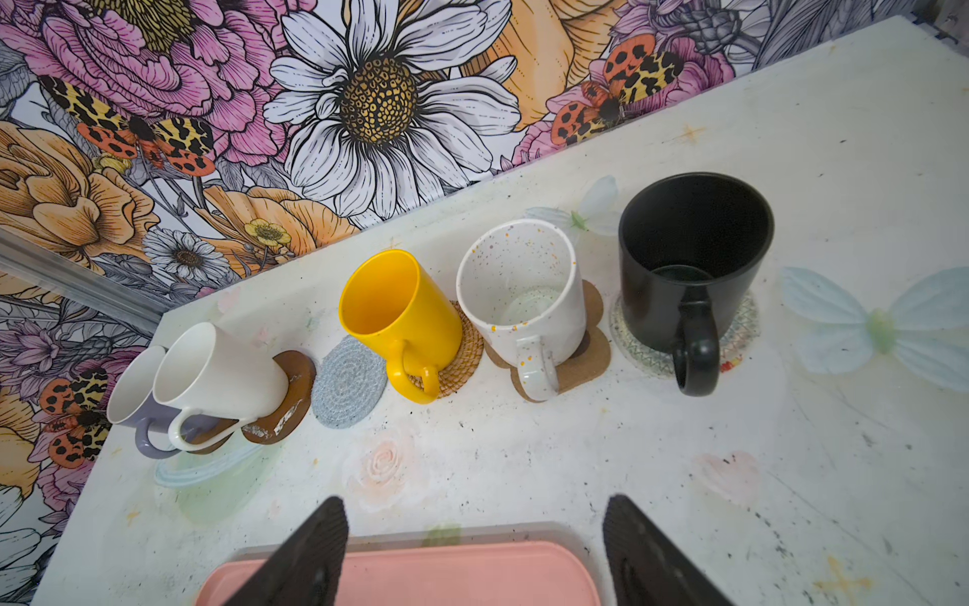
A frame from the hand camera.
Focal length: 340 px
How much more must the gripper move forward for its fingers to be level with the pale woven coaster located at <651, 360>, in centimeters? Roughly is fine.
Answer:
17 centimeters
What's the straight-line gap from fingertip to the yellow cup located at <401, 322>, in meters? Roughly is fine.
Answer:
0.19 meters
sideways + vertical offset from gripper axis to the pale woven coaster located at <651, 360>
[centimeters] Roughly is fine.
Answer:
right 15 centimeters; down 6 centimeters
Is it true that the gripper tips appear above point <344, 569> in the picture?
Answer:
yes
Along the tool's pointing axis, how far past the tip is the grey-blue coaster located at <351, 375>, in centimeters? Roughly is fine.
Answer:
26 centimeters
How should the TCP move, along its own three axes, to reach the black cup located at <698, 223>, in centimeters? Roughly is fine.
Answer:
right 16 centimeters; up 4 centimeters; forward 18 centimeters
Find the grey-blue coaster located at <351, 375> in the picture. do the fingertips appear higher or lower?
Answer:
lower
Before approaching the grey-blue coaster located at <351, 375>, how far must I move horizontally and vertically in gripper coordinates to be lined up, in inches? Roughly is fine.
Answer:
left 5 inches; down 6 inches
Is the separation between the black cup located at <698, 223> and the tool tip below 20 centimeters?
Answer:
no
